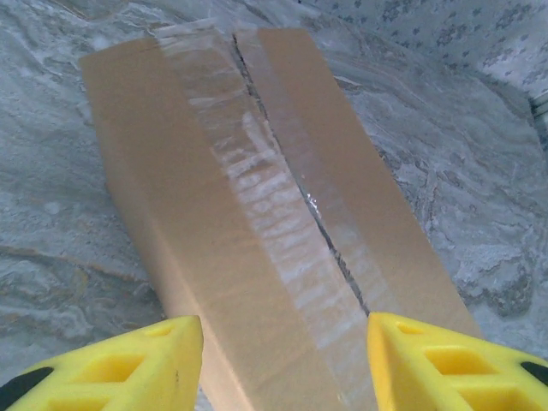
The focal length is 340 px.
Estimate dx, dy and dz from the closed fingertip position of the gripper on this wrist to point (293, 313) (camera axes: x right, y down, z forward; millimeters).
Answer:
(5, 12, 54)

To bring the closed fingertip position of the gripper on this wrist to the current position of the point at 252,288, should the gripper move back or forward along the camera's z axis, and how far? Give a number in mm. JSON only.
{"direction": "forward", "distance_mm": 51}

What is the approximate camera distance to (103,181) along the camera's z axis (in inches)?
11.48

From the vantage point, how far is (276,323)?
0.470ft

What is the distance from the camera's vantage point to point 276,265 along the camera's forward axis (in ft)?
0.50

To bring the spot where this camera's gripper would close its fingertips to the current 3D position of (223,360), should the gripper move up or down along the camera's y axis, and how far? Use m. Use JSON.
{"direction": "down", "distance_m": 0.027}

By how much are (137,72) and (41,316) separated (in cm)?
20.3

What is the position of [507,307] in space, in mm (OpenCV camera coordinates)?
(314, 139, 455)

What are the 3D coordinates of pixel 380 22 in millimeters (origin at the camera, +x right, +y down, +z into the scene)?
(163, -292, 531)

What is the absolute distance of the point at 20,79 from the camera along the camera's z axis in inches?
11.36

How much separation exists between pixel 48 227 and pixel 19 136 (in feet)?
0.27

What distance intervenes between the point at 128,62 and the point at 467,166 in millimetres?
512

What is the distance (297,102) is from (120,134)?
9.2 cm

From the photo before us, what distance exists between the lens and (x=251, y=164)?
0.535 feet

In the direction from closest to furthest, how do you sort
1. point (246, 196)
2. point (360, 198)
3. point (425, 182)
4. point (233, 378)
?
point (233, 378) < point (246, 196) < point (360, 198) < point (425, 182)

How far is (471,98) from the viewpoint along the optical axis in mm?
580

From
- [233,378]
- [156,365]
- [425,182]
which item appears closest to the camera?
[156,365]

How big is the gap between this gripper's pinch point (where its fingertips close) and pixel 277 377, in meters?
0.06

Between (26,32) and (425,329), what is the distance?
15.49 inches

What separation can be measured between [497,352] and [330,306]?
0.307ft

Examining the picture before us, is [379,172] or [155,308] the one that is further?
[155,308]

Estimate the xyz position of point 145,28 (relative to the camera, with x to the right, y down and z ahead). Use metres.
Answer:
(-0.142, -0.189, 0.355)

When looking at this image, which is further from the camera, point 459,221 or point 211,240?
point 459,221

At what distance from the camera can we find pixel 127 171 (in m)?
0.14

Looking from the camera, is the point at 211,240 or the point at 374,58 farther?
the point at 374,58

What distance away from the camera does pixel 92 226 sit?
27.8 cm

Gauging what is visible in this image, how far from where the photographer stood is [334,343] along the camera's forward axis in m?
0.15
